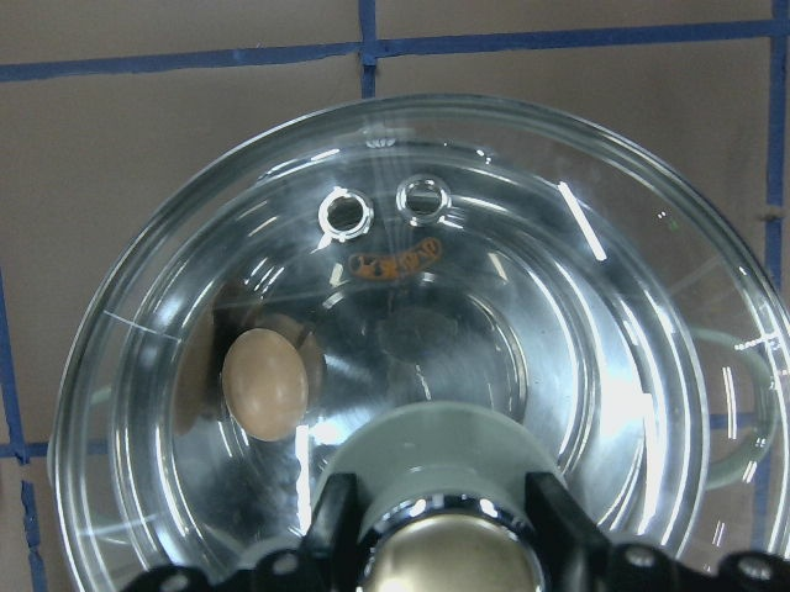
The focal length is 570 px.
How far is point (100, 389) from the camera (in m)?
0.192
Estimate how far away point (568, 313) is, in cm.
26.4
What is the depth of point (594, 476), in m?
0.273
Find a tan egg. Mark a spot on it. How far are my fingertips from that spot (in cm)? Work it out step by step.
Where the fingertips would meet: pixel (439, 502), depth ≈ 16.0 cm
Tan egg: pixel (264, 376), depth ≈ 26.1 cm
Ahead = object depth − fingertip depth = 26.1 − 16.0 = 10.1 cm
Right of the fingertips ≈ -7.2 cm
Down from the fingertips ≈ -2.1 cm
Straight-line distance = √(ahead² + right² + down²) = √(10.1² + (-7.2)² + (-2.1)²) = 12.6 cm
